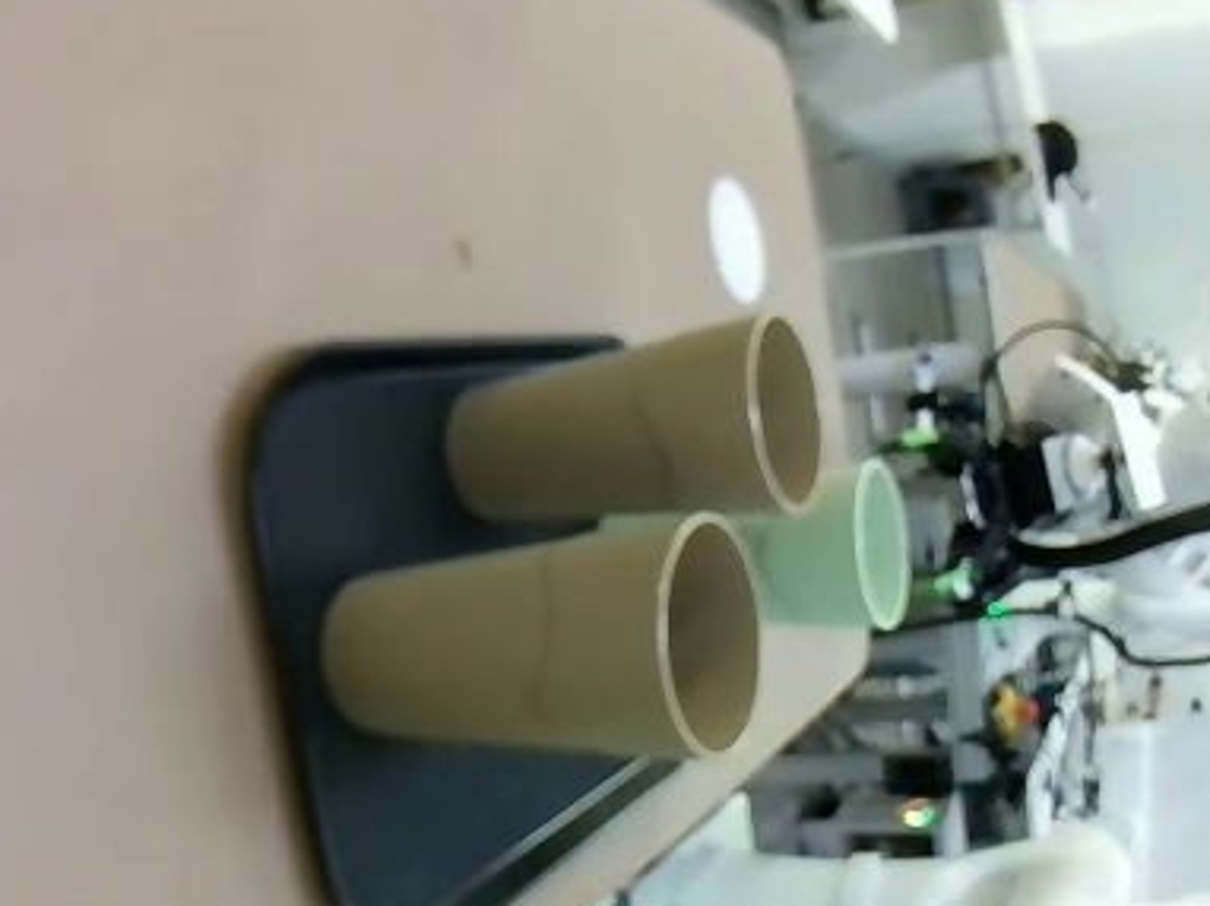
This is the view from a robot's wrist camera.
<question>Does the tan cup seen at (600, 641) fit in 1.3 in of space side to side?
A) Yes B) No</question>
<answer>B)</answer>
